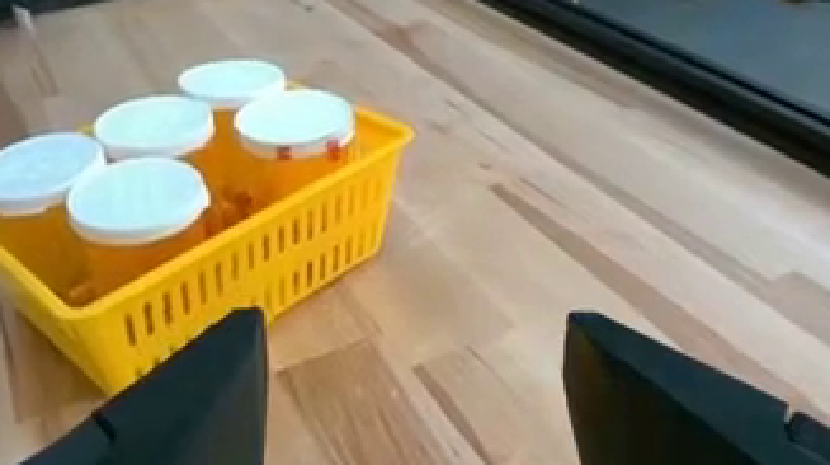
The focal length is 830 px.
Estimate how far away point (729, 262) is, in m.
0.334
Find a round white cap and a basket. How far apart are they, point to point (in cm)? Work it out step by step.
Round white cap: at (158, 125), depth ≈ 31.1 cm
Basket: at (303, 240), depth ≈ 30.4 cm
Offset across the image ≈ 6.9 cm
Depth offset = 31.1 - 30.4 = 0.7 cm
Straight-line distance = √(offset across the image² + depth offset²) = √(6.9² + 0.7²) = 6.9 cm
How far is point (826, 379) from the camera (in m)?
0.277
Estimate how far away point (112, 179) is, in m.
0.278
